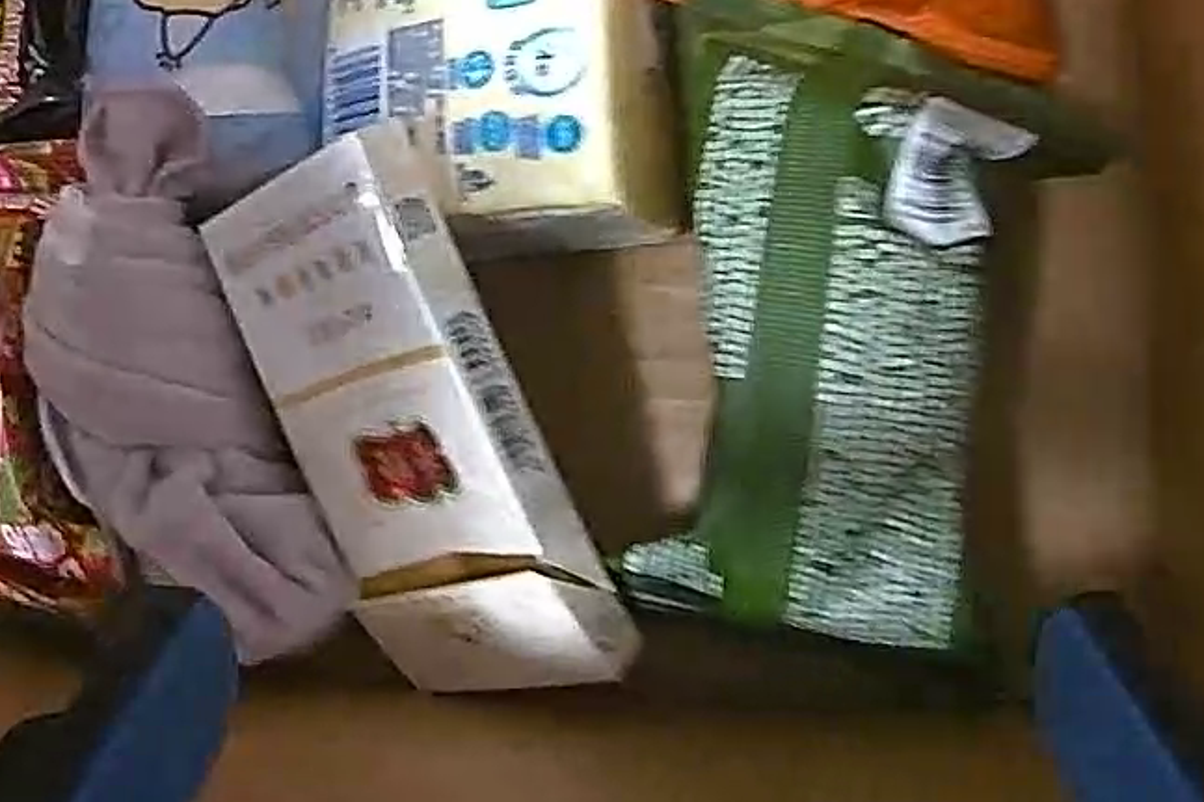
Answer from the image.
Operator: Is the cloth seen at (177, 369) on the right-hand or left-hand side of the green pack in this picture?
Robot: Left.
Operator: Taking the cloth seen at (177, 369) as the fixed target, in which direction, right or left, must the carton seen at (438, 425) travel within the frame?
Robot: Left.
